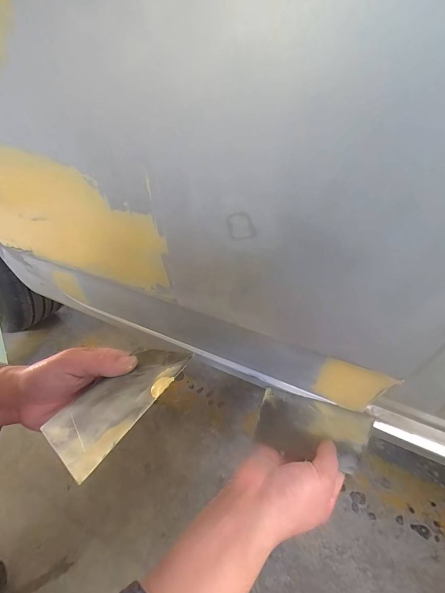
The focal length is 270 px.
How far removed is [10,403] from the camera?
0.846 ft

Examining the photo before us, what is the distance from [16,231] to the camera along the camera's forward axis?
459 mm

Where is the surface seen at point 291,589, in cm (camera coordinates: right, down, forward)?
(10.5, 44.4, 41.0)

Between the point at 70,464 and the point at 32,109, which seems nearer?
the point at 70,464

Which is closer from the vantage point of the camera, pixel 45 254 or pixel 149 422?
pixel 45 254

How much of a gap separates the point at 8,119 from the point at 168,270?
232 mm

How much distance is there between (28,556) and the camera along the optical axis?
457 mm

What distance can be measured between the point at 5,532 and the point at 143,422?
0.924 feet

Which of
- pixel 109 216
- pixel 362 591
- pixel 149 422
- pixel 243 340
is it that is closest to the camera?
pixel 109 216

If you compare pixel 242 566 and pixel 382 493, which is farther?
pixel 382 493

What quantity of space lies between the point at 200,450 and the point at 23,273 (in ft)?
1.796

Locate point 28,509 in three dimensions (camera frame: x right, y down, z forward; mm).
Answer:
(-366, 400, 511)

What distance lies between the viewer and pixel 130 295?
41.5 centimetres

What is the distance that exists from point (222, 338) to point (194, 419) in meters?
0.366

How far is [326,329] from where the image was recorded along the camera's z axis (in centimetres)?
25.5

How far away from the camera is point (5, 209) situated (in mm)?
431

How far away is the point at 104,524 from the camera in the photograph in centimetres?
48.4

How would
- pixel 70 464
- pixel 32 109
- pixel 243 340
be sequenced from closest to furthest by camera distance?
1. pixel 70 464
2. pixel 32 109
3. pixel 243 340

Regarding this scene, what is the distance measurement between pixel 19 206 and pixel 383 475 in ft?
2.628

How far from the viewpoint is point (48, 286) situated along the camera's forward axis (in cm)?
57.9

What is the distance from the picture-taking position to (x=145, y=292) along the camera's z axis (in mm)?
372

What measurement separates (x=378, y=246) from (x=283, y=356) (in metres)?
0.172

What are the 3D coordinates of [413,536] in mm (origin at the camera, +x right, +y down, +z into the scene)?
(322, 404, 458)
